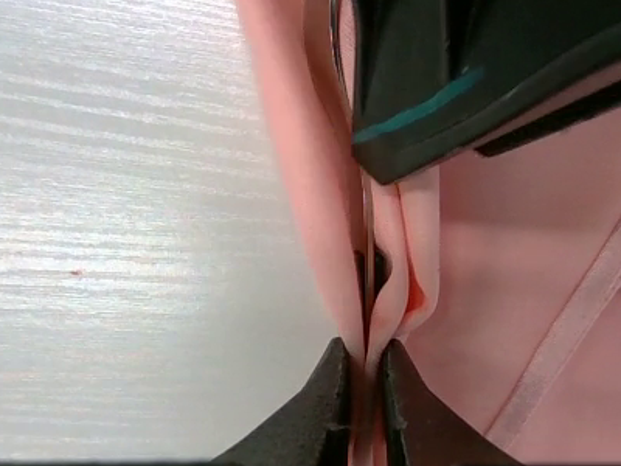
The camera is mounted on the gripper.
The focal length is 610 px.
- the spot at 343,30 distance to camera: 13.8 centimetres
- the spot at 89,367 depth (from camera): 15.7 centimetres
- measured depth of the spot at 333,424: 9.2 centimetres
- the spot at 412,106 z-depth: 10.4 centimetres
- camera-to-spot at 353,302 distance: 14.4 centimetres
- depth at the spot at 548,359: 16.9 centimetres
